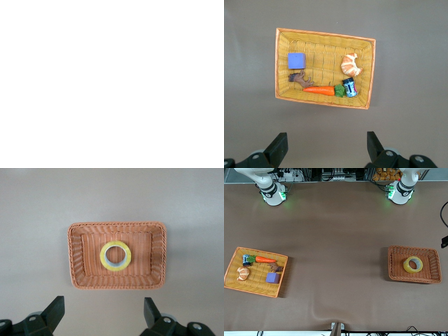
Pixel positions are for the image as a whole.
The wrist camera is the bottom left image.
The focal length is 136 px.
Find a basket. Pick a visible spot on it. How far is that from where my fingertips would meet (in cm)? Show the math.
Where the fingertips would meet: at (104, 304), depth ≈ 16.4 cm
Basket: at (115, 223), depth ≈ 46.6 cm
Forward = object depth - fingertip depth = 46.6 - 16.4 = 30.2 cm
Right of the fingertips ≈ 1.9 cm
Down from the fingertips ≈ -16.4 cm
Distance = √(forward² + right² + down²) = √(30.2² + 1.9² + (-16.4)²) = 34.4 cm
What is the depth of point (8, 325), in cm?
9.7
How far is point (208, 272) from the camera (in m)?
0.548
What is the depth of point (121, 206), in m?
0.515
